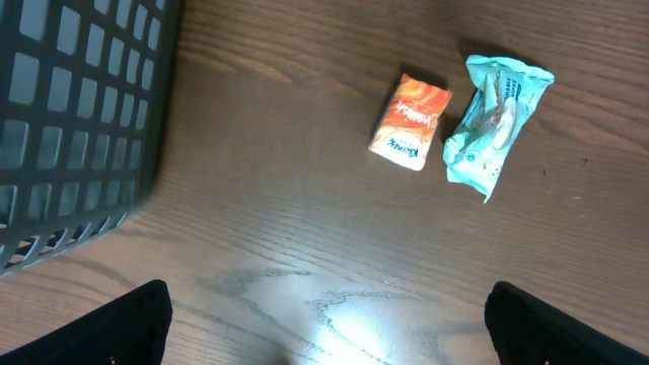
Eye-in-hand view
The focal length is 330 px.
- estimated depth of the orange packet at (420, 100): 28.4 cm
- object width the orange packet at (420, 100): 4.6 cm
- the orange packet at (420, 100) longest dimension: 7.3 cm
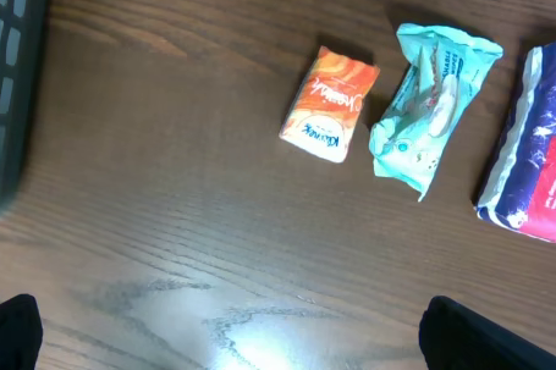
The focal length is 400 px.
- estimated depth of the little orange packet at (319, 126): 28.6 cm
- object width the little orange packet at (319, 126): 4.6 cm
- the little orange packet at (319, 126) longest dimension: 7.2 cm
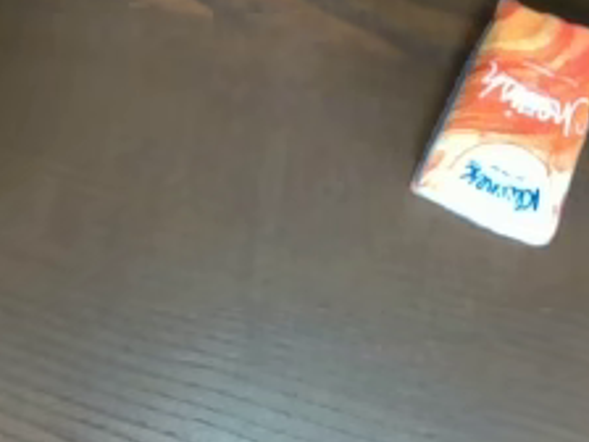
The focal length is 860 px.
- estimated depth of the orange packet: 28.6 cm
